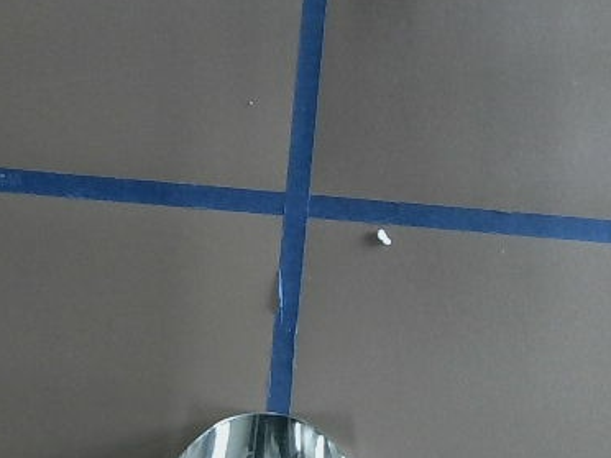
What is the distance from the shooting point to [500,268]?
0.323m

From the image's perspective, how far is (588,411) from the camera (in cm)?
32.2

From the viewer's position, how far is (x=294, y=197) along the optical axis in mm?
322

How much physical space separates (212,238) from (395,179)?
0.081m

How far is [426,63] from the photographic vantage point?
32.5 centimetres

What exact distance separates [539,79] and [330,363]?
151 millimetres

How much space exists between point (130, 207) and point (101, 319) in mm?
48

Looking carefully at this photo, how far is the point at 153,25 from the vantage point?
12.75 inches

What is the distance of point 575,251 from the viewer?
1.062ft

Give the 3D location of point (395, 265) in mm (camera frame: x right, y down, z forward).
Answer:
(38, 15, 322)

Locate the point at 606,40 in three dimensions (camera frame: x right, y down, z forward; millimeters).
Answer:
(130, -81, 327)

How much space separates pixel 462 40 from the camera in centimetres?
32.6

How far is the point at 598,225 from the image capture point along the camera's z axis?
1.063ft

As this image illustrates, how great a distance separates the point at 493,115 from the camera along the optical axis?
0.325 metres

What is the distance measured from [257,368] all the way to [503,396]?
10.6 cm

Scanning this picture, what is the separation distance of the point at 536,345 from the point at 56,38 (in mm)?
240

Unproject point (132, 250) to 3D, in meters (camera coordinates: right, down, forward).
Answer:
(-0.073, 0.009, 0.321)

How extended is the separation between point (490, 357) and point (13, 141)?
8.66 inches
